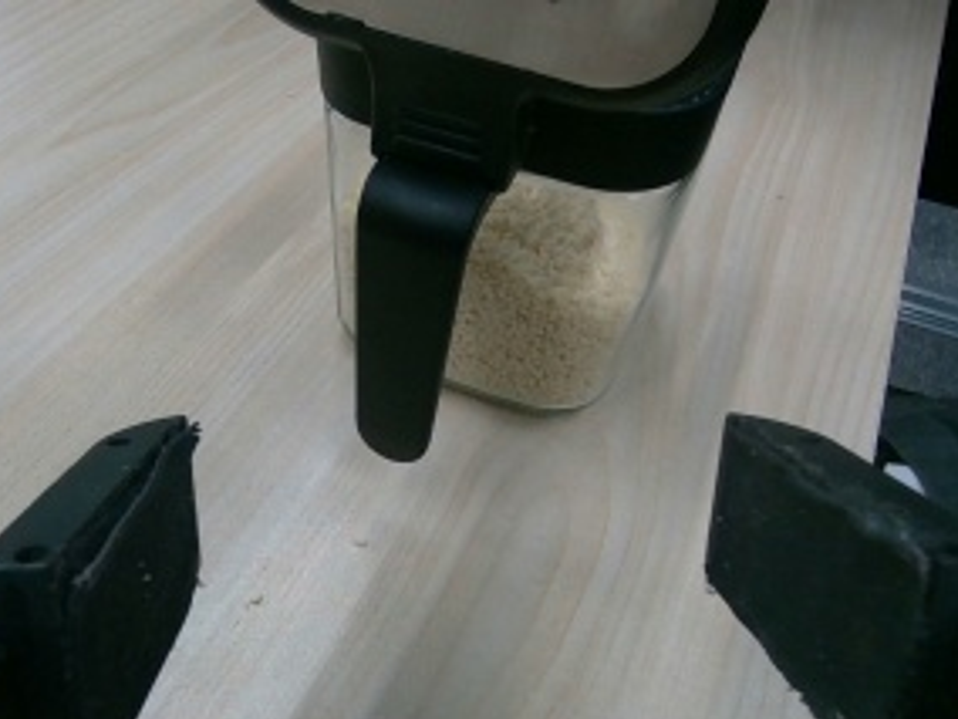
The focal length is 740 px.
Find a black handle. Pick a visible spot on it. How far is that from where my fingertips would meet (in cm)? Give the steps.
Where the fingertips would meet: pixel (460, 454), depth ≈ 11.4 cm
Black handle: pixel (419, 207), depth ≈ 11.2 cm
Ahead = object depth - fingertip depth = 11.2 - 11.4 = -0.2 cm
Right of the fingertips ≈ -0.6 cm
Down from the fingertips ≈ -3.8 cm
Total distance = √(ahead² + right² + down²) = √((-0.2)² + (-0.6)² + (-3.8)²) = 3.9 cm
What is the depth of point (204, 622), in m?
0.146
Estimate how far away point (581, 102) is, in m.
0.097
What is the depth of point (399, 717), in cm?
13.5
